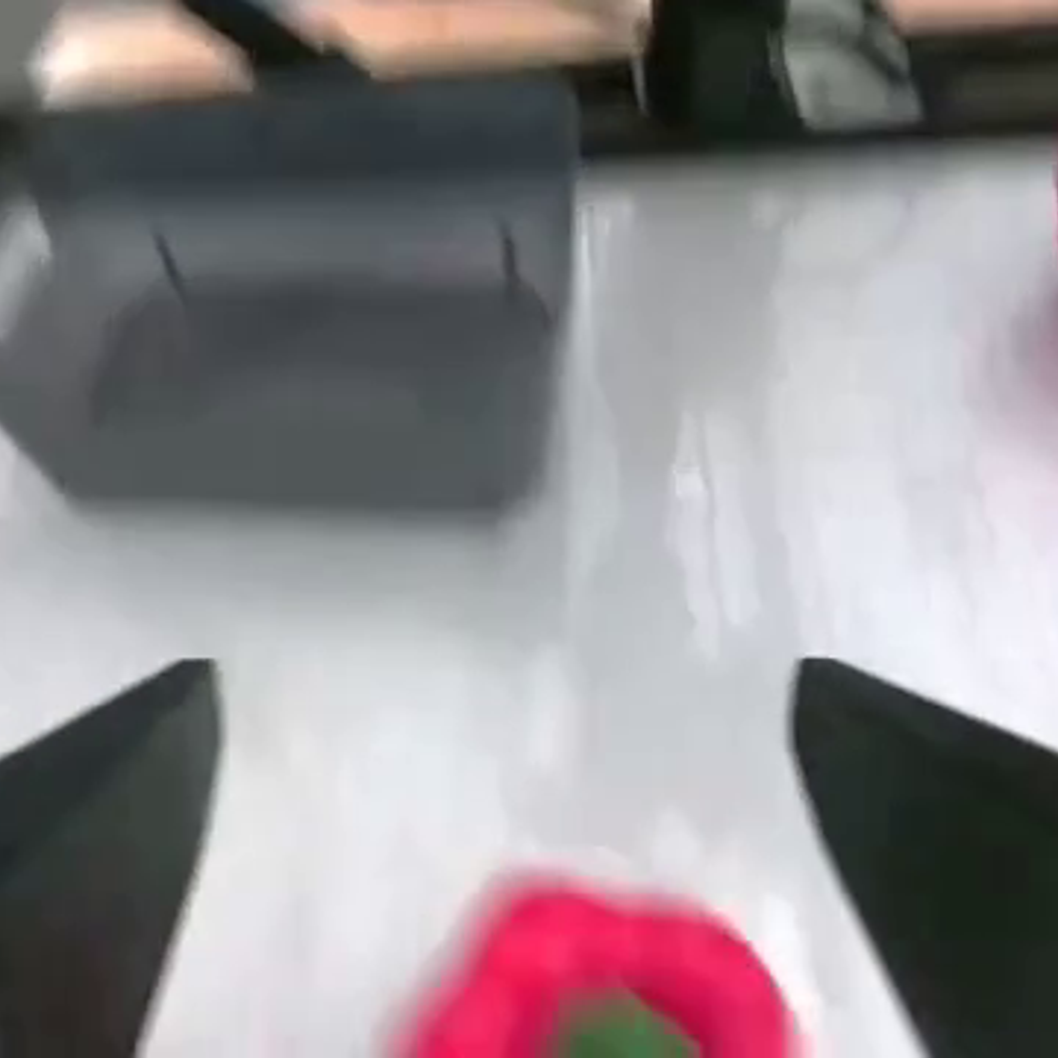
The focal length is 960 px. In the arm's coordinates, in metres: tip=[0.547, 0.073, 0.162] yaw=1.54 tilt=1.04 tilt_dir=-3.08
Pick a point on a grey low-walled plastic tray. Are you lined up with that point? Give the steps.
Grey low-walled plastic tray: pixel (245, 298)
Going straight down, the gripper lands at: (547, 915)
Gap right in the image ≈ -0.107 m
Gap up in the image ≈ 0.269 m
Image right, in the arm's axes = (cos(yaw), sin(yaw)) = (cos(1.54), sin(1.54)) = (0.031, 1.000)
Image up, in the arm's axes = (-sin(yaw), cos(yaw)) = (-1.000, 0.031)
Move = gap right · image right + gap up · image up = -0.107 · (0.031, 1.000) + 0.269 · (-1.000, 0.031) = (-0.272, -0.099) m
New position = tip + move = (0.547, 0.073) + (-0.272, -0.099) = (0.275, -0.026) m
Length of the move = √((-0.272)² + (-0.099)²) = 0.289 m
Lined up (within 0.02 m)? 0.289 ≥ 0.02, so no
